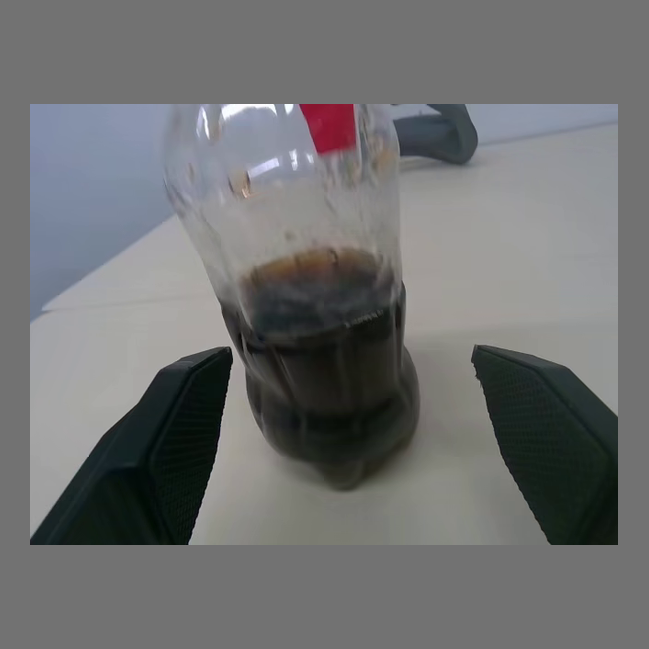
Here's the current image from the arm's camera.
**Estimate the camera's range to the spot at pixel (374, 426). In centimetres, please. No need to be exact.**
11 centimeters

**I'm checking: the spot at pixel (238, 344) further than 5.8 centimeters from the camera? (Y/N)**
Y

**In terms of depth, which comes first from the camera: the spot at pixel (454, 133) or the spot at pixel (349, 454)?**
the spot at pixel (349, 454)

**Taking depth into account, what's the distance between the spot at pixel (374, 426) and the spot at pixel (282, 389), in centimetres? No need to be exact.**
3 centimeters

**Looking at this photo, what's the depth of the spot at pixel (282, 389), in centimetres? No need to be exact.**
11 centimeters

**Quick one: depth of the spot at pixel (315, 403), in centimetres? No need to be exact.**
11 centimeters

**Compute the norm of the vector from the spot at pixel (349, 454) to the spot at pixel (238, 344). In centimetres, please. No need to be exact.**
5 centimeters

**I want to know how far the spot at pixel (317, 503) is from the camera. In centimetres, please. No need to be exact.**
12 centimeters

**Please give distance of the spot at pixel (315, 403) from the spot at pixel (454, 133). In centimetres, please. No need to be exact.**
43 centimeters

